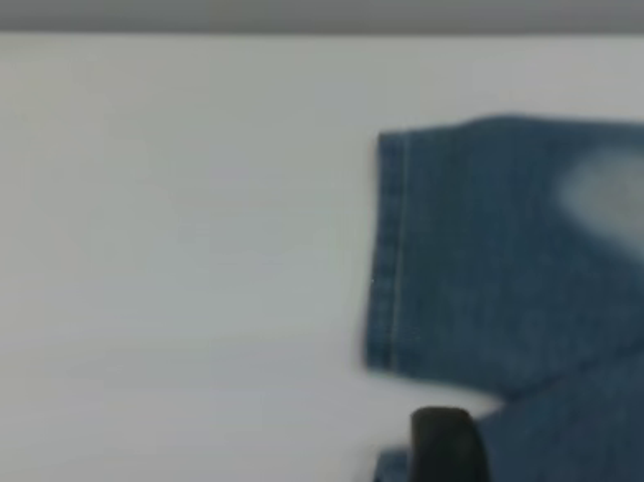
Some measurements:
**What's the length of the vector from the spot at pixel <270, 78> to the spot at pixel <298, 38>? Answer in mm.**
approximately 47 mm

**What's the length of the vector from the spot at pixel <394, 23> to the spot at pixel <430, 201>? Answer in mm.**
approximately 229 mm

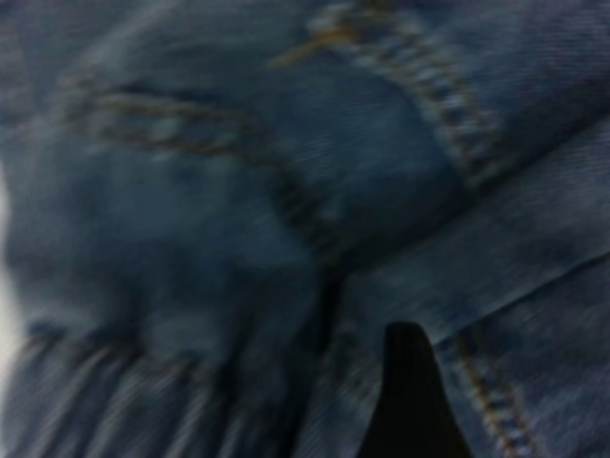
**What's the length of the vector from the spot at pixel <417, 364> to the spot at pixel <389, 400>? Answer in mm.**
approximately 13 mm

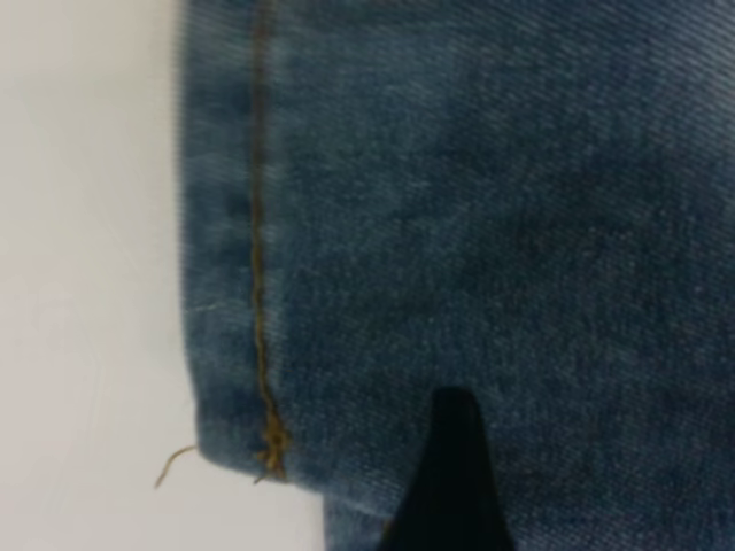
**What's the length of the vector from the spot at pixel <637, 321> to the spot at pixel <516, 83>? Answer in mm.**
approximately 52 mm

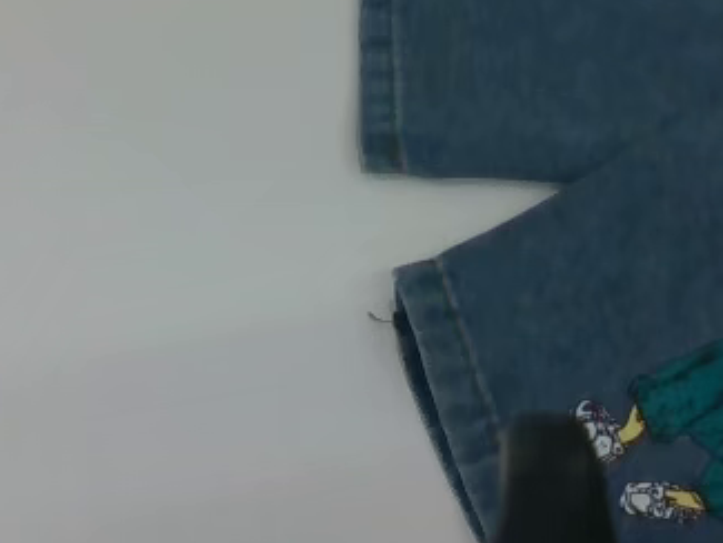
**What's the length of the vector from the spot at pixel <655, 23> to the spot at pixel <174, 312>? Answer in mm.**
approximately 238 mm

